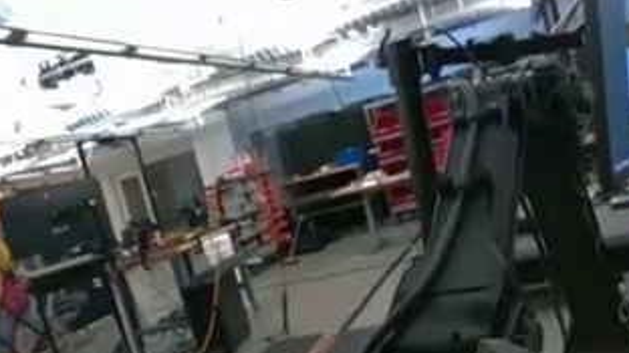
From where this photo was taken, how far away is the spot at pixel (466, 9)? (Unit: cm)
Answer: 562.0 centimeters
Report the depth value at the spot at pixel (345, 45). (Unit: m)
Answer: 5.581 meters
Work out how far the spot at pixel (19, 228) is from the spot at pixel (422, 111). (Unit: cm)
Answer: 342.7 centimeters
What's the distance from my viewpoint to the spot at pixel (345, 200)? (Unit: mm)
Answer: 5641 millimeters
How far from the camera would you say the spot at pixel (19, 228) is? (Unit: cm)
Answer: 391.9 centimeters
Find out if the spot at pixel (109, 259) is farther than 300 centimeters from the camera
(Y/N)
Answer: Y
